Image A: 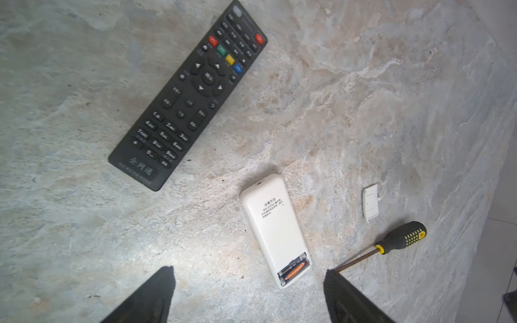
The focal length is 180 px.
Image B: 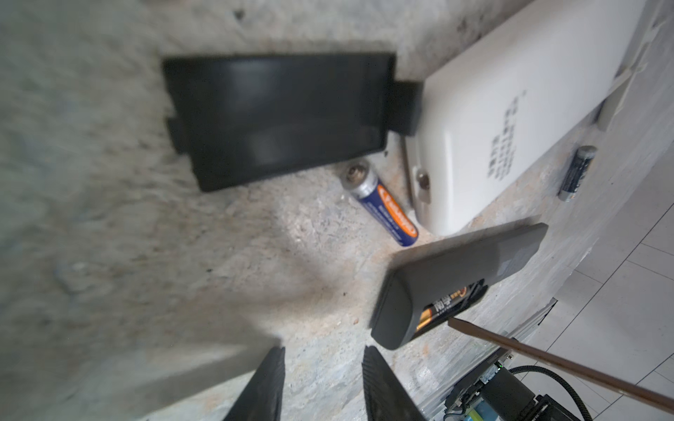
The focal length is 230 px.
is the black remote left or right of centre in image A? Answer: left
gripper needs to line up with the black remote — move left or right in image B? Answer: right
